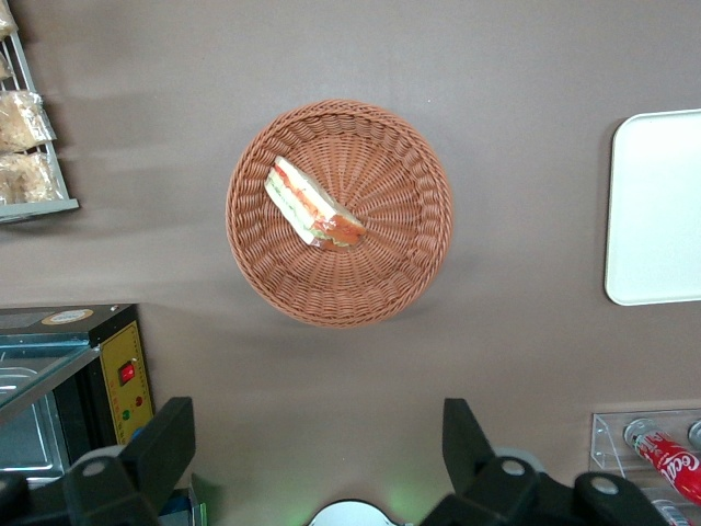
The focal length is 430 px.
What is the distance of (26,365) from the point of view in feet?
1.596

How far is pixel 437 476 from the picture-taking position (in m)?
0.696

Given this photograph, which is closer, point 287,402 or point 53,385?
point 53,385

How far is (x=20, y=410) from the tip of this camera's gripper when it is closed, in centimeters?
39.4

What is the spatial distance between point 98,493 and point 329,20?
0.583 meters

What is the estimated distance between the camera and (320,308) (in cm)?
59.8

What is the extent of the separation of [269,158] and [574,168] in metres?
0.414

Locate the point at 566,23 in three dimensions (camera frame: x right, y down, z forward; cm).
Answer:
(27.3, -31.4, 54.1)

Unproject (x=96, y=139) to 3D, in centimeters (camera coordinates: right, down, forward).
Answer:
(-35.4, -17.8, 58.3)

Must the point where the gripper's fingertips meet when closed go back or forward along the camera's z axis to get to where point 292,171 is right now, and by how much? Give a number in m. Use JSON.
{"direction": "forward", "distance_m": 0.367}

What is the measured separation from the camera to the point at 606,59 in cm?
55.0

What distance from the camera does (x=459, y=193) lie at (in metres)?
0.591

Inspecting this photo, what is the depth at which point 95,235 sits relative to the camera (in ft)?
2.013

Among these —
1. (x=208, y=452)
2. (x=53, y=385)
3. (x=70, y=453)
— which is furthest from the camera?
(x=208, y=452)

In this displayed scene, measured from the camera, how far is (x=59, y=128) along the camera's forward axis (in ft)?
1.904

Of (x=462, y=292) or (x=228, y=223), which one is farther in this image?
(x=462, y=292)

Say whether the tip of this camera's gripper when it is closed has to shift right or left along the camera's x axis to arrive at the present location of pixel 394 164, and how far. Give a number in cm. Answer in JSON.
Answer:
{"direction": "right", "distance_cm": 6.7}

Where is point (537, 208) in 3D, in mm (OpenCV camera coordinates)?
(258, -84, 595)

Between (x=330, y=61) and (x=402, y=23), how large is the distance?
104 mm

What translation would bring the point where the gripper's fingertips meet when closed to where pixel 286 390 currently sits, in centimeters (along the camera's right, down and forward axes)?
(-9.3, 13.9, 50.2)

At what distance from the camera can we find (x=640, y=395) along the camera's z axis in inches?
25.87

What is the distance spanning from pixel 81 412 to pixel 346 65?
1.818 ft

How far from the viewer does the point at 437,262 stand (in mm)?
558

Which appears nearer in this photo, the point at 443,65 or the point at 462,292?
the point at 443,65

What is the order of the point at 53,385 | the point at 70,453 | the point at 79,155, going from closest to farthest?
1. the point at 53,385
2. the point at 70,453
3. the point at 79,155

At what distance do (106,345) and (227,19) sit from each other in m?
0.453

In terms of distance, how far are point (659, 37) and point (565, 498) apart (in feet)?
2.168
